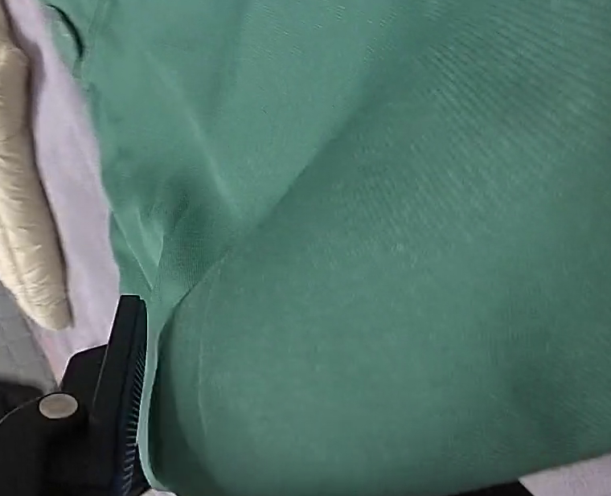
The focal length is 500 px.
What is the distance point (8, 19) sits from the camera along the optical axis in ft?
1.299

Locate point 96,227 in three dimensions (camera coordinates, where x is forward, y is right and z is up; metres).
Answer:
(0.365, -0.162, 0.014)

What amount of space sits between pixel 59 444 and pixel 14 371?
1329mm

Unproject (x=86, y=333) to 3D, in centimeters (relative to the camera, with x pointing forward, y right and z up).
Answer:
(57.4, -26.8, -11.3)

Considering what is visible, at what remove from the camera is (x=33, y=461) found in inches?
2.38

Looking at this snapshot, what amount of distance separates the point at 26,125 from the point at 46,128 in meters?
0.034

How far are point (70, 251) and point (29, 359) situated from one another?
0.897 meters

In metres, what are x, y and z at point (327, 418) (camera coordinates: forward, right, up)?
(0.066, 0.004, -0.023)

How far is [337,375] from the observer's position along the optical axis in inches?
2.55

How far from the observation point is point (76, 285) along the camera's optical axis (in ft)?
1.696

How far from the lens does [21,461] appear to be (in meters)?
0.060

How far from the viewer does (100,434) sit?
72 millimetres

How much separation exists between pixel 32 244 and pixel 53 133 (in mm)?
174

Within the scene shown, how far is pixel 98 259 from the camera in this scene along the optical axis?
0.388m

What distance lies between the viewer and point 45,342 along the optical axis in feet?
3.425

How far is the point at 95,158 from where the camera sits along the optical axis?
0.326 m
